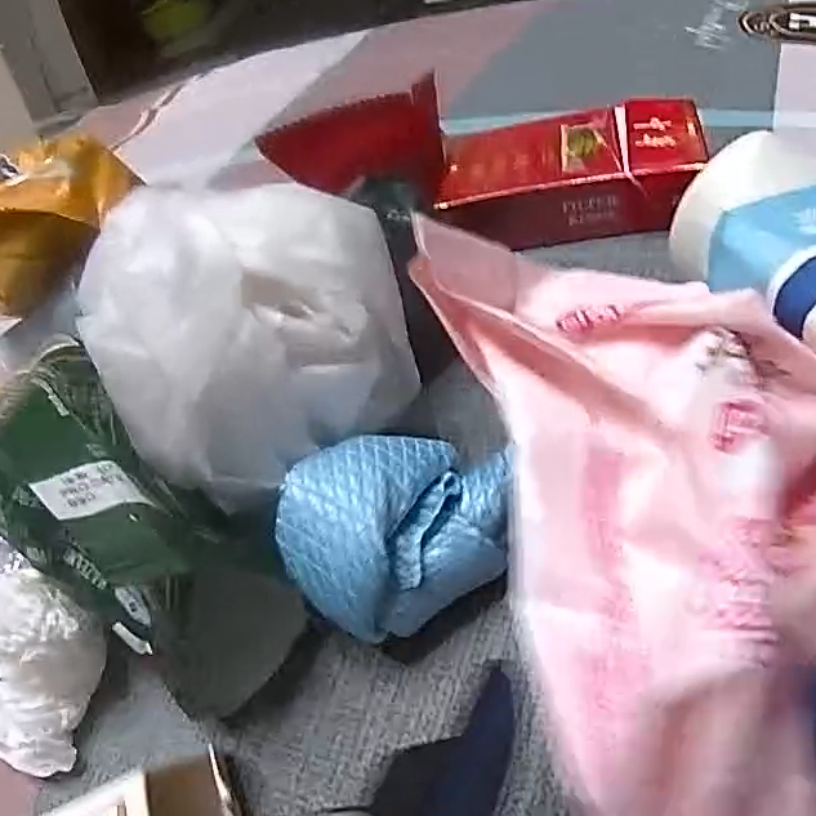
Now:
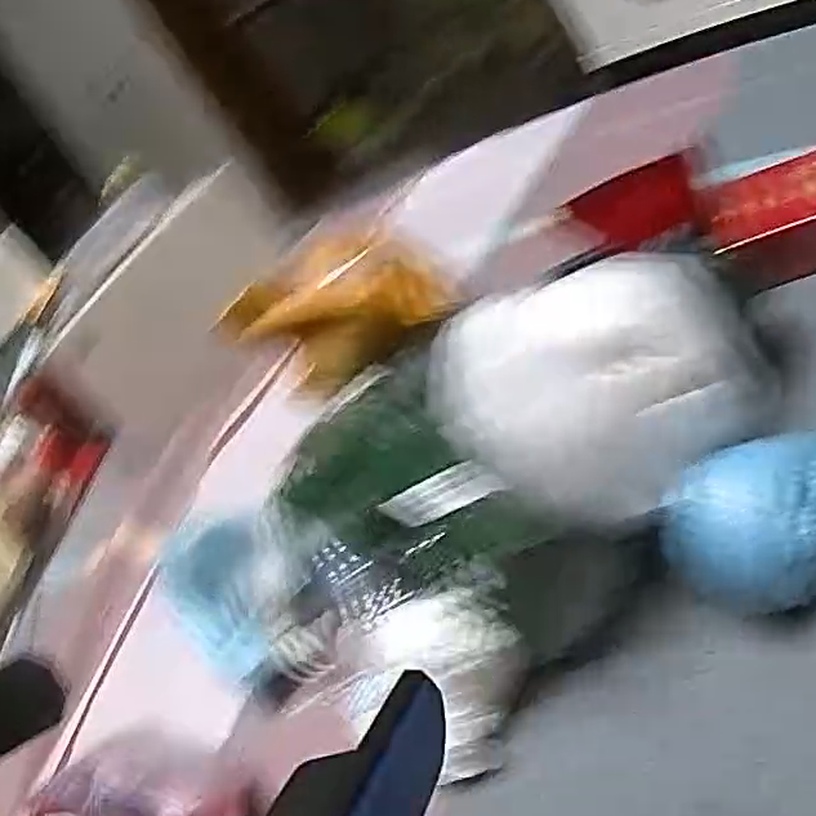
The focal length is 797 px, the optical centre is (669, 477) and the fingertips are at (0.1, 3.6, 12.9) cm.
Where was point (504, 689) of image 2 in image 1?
[79, 683]
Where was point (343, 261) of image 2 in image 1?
[39, 162]
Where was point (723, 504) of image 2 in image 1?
[326, 504]
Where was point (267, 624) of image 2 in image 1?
out of view
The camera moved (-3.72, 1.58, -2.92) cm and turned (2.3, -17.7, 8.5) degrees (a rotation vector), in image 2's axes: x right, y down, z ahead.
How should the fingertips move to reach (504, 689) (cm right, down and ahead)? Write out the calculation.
Match in image 1: (79, 683)
Lens distortion: too large to triangulate
Depth by eye ≈ 20.8 cm
Right of the camera ≈ -4.5 cm
Down from the camera ≈ 5.8 cm
Offset = (right, down, depth) − fingertips = (-4.5, 5.8, 20.8) − (0.1, 3.6, 12.9) = (-4.6, 2.2, 7.9) cm
Between the fingers? no
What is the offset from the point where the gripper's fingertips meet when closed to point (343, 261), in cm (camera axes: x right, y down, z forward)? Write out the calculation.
Match in image 1: (39, 162)
Lens distortion: too large to triangulate
Depth by eye ≈ 30.0 cm
Right of the camera ≈ -13.4 cm
Down from the camera ≈ -8.9 cm
Offset = (right, down, depth) − fingertips = (-13.4, -8.9, 30.0) − (0.1, 3.6, 12.9) = (-13.5, -12.5, 17.1) cm
Between the fingers? no
